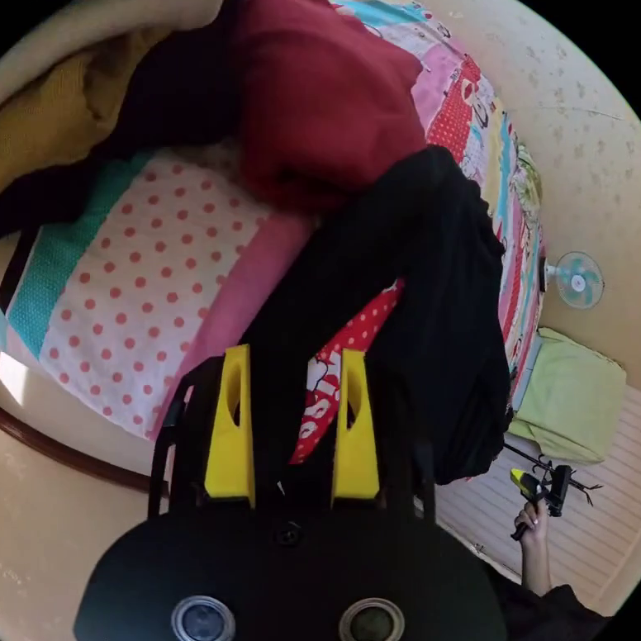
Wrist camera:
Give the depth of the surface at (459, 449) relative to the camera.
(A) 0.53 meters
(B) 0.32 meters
A
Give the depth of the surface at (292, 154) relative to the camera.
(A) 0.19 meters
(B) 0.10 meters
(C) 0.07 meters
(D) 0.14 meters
D
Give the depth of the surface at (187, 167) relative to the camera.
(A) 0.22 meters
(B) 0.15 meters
B
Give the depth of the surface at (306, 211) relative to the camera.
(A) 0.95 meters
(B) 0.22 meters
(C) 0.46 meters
B
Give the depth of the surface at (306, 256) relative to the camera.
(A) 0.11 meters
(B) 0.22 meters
B
